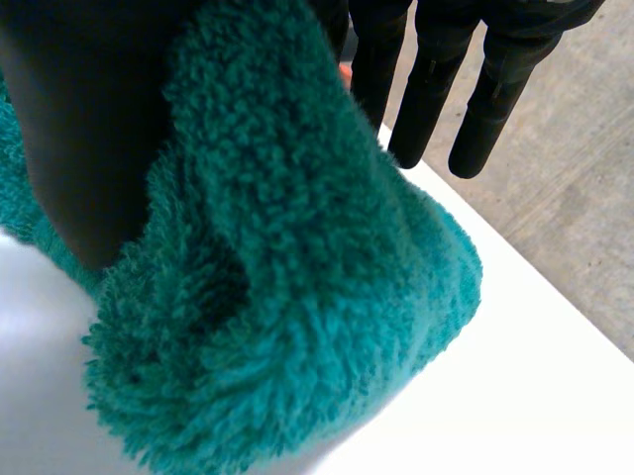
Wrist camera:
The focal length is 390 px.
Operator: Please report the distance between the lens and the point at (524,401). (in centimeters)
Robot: about 21.2 cm
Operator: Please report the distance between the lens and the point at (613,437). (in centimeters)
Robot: about 24.9 cm
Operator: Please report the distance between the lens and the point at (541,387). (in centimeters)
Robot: about 24.0 cm
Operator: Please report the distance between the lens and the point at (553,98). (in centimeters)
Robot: about 59.1 cm
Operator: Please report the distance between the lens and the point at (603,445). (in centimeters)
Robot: about 23.2 cm
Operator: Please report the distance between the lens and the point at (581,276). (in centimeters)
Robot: about 55.0 cm
